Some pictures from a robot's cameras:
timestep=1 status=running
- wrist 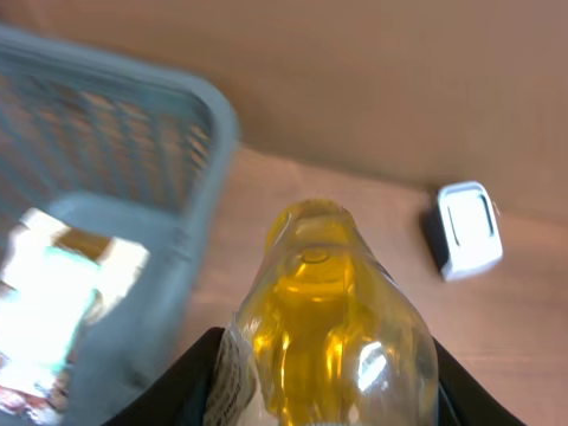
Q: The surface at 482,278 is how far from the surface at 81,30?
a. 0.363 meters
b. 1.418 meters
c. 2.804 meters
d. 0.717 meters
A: d
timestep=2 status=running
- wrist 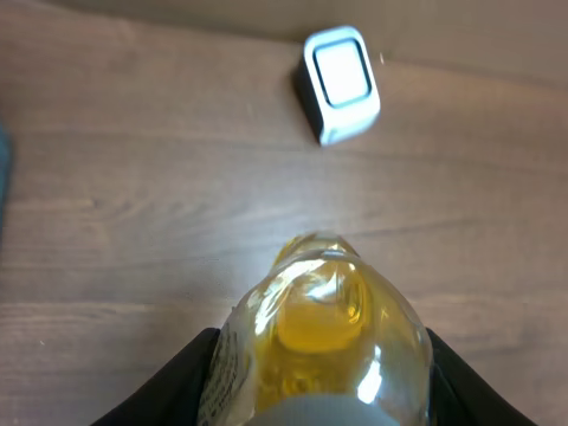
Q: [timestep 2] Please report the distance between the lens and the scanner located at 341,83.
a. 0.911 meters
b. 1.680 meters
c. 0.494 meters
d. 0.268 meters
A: c
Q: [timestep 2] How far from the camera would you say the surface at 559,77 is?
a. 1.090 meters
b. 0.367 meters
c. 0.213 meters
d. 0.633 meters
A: d
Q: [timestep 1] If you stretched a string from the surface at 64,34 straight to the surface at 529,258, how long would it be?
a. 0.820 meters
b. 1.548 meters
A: a
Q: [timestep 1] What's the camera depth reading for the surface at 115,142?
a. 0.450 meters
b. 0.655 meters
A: a
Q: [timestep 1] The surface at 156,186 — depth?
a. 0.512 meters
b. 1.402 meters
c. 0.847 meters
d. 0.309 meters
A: a
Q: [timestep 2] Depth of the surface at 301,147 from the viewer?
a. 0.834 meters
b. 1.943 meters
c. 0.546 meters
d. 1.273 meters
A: c
